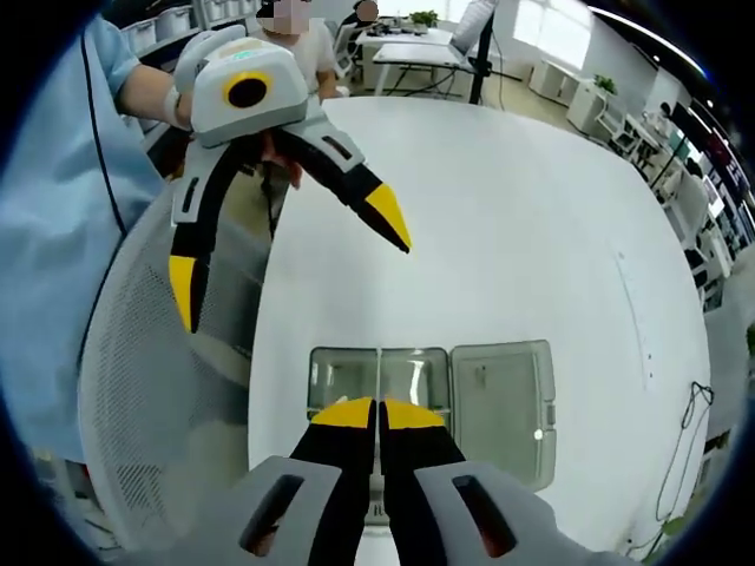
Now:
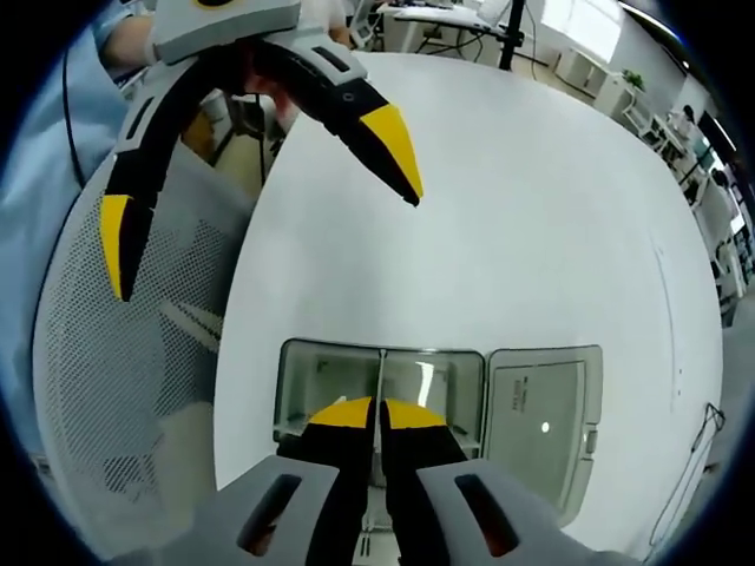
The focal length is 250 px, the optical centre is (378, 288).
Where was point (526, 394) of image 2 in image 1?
[485, 378]
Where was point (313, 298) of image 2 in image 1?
[325, 320]
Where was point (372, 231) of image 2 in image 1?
[365, 268]
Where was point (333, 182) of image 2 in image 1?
[332, 228]
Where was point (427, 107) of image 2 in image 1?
[405, 153]
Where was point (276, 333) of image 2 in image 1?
[298, 347]
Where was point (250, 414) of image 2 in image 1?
[280, 410]
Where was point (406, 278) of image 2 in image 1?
[392, 301]
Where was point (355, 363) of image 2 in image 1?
[359, 365]
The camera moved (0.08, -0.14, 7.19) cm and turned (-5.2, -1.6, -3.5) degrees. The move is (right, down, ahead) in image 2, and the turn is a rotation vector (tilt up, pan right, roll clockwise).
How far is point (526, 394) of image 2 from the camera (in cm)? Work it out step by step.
In image 1: (485, 378)
Lens distortion: too large to triangulate
Depth by eye ≈ 13.6 cm
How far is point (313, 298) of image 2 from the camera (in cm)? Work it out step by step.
In image 1: (325, 320)
Lens distortion: small
With the camera's turn undone = (325, 320) rotated by (5.2, 1.6, 3.5) degrees = (331, 294)
Shift in x = 331 − 313 = 18 px
Pixels from centre = 331 − 378 = -47 px
Depth = (focal length × move right − pixels from centre × move ahead) / shift = (250 × 0.08 − (-47) × 7.19) / 18 = (20 − (-337.93)) / 18 = 357.93 / 18 = 19.9 cm
